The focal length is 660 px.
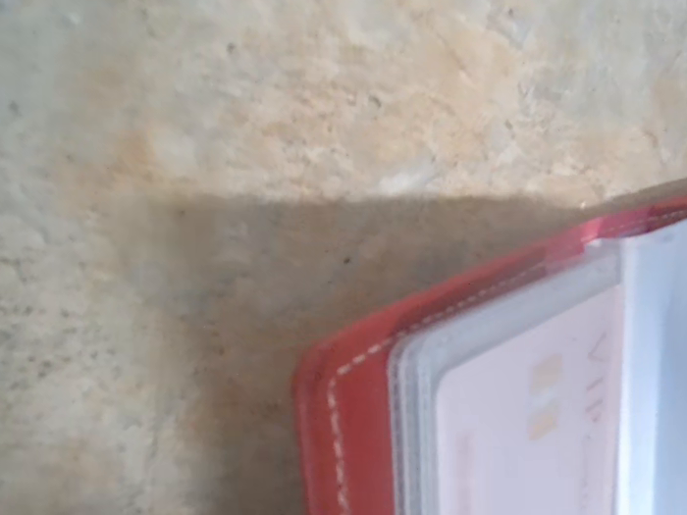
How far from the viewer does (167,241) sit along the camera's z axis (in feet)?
0.265

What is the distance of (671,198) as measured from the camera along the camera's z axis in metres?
0.142

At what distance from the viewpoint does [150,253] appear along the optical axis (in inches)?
3.13

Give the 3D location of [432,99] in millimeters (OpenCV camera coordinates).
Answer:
(13, -21, 103)

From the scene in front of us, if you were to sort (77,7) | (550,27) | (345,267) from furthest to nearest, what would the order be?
1. (550,27)
2. (345,267)
3. (77,7)

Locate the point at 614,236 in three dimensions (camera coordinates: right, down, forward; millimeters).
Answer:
(51, -3, 125)

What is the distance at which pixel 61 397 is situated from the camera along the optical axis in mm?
74

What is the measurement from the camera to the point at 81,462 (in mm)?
76

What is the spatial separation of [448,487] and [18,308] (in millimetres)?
59

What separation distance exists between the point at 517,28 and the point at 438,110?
0.069 ft

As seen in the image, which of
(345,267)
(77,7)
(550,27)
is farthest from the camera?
(550,27)

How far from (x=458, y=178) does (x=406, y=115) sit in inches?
0.54

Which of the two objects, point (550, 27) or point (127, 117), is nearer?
point (127, 117)

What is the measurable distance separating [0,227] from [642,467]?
122 millimetres

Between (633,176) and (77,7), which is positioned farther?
(633,176)

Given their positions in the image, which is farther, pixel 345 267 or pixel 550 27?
pixel 550 27

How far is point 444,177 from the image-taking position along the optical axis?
105mm

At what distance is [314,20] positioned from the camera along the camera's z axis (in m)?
0.090

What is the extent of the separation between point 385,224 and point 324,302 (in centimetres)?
1.5

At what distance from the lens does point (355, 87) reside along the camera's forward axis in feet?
0.310

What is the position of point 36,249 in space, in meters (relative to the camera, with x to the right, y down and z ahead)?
(-0.033, 0.000, 0.073)

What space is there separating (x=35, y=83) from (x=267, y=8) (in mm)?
29

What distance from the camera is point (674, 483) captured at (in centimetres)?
13.9
